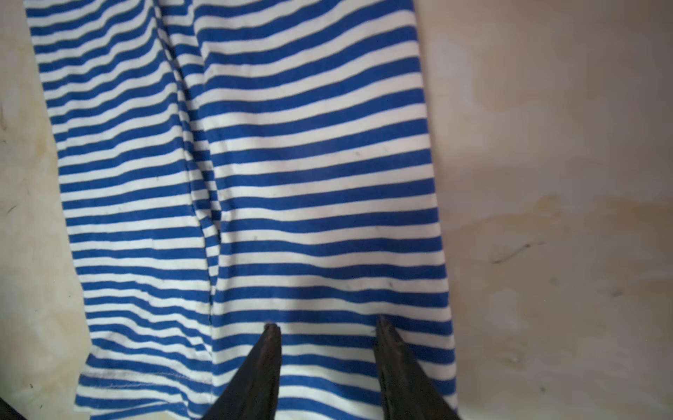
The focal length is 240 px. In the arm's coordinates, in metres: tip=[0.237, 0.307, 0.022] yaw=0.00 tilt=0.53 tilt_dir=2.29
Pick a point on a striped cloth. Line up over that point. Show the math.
Striped cloth: pixel (239, 123)
Spot straight below the gripper: (328, 327)
Error right in the picture ~ -0.038 m
Error up in the picture ~ 0.080 m
Picture right, in the arm's axes = (cos(yaw), sin(yaw)) = (cos(0.00), sin(0.00)) = (1.000, 0.000)
Picture up, in the arm's axes = (-sin(yaw), cos(yaw)) = (0.000, 1.000)
Move = error right * picture right + error up * picture up = -0.038 * (1.000, 0.000) + 0.080 * (0.000, 1.000) = (-0.038, 0.080) m
Goal = tip + move = (0.237, 0.307) + (-0.038, 0.080) = (0.199, 0.387) m
Distance to move = sqrt((-0.038)**2 + 0.080**2) = 0.089 m
Lined up before the move (within 0.02 m)? 0.089 >= 0.02, so no
